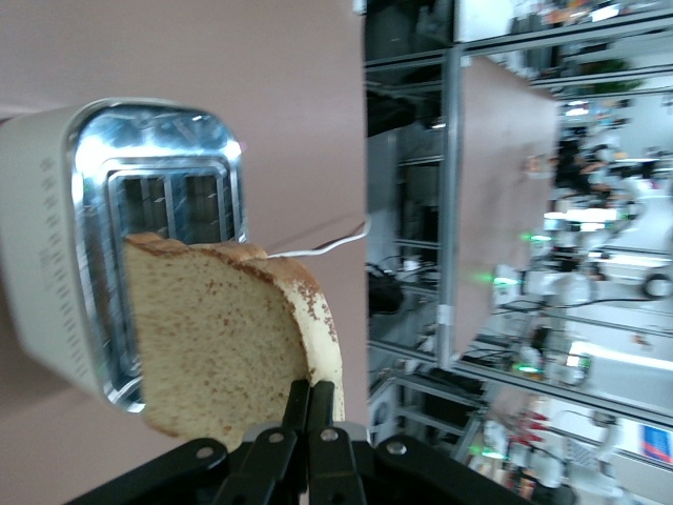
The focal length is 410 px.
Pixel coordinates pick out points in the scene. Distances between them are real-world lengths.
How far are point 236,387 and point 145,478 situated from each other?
0.077m

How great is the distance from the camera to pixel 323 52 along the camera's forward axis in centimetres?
73.4

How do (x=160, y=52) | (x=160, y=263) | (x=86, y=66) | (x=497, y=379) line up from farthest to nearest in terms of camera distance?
1. (x=497, y=379)
2. (x=160, y=52)
3. (x=86, y=66)
4. (x=160, y=263)

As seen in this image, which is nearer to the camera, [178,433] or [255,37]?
[178,433]

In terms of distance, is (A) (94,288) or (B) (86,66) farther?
(B) (86,66)

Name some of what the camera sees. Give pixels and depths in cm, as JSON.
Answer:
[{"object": "bread", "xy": [227, 343], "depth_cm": 17.4}]

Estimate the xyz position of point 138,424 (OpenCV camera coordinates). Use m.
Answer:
(-0.257, 0.218, 0.517)

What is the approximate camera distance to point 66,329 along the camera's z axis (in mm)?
307

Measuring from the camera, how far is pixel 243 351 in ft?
0.557

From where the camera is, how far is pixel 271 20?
627 millimetres

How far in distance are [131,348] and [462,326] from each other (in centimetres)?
155.6

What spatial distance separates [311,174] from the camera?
748mm

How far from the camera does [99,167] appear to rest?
277mm

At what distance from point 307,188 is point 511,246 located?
1.812m

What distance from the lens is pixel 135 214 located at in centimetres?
30.4

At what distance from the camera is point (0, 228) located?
35.5 cm

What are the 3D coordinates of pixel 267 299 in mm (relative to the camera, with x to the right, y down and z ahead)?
(-27, 17, 156)

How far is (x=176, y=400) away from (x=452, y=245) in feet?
4.592
